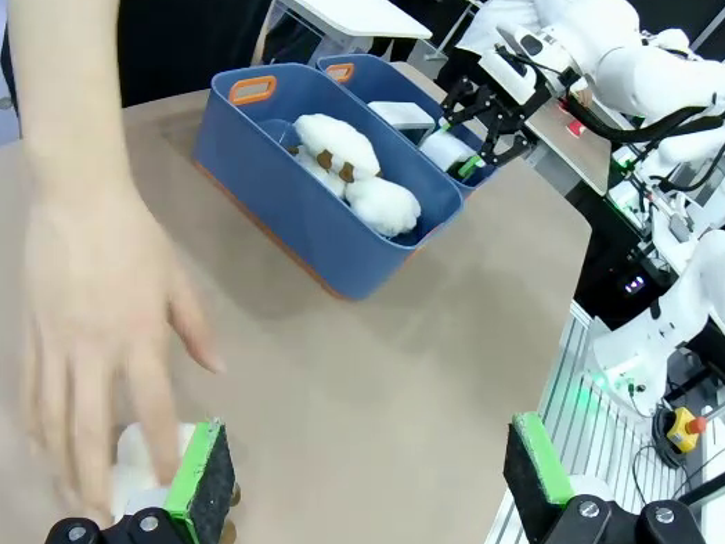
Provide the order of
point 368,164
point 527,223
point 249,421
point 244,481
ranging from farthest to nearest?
point 527,223, point 368,164, point 249,421, point 244,481

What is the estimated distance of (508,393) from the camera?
55.0 cm

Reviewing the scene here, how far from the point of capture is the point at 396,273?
58.3 cm

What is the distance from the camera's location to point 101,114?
242 millimetres

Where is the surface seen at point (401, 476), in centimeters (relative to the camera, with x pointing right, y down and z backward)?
(3.4, 17.5, -40.5)

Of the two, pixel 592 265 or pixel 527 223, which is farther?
pixel 592 265

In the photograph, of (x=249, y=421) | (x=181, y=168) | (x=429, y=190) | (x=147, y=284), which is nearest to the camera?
(x=147, y=284)

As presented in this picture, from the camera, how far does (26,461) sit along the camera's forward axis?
0.26 meters

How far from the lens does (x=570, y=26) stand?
1.935 feet

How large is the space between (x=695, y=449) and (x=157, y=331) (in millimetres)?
1195

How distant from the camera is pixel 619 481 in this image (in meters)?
0.79

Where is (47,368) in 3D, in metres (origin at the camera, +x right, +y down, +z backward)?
(-0.168, 0.050, -0.228)

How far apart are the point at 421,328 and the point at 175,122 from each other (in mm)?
373

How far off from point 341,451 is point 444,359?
7.25 inches

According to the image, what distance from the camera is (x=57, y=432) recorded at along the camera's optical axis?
0.23m

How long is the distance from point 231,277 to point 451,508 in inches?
11.39

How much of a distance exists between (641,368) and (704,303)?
0.20m

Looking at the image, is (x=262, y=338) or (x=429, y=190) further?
(x=429, y=190)

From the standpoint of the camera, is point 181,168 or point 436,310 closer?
point 181,168

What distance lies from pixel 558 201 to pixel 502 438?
2.378 feet

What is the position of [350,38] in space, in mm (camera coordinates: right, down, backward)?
(-31, -592, -1179)

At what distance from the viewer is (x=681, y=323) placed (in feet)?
2.73

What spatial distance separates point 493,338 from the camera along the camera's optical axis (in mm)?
603
